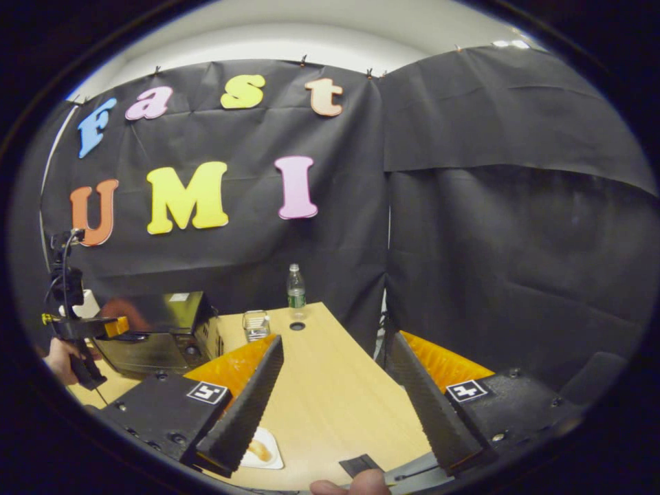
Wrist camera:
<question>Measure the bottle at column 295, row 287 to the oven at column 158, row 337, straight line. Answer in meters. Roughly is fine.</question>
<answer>0.49 m</answer>
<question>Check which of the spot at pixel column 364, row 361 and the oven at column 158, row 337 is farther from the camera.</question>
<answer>The spot at pixel column 364, row 361</answer>
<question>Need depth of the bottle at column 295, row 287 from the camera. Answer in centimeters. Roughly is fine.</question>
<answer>75 cm</answer>
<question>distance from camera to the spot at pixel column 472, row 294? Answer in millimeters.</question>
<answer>673 mm</answer>
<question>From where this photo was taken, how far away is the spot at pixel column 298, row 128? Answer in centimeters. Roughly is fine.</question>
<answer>86 cm</answer>
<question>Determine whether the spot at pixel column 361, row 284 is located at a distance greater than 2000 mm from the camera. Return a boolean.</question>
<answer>False</answer>
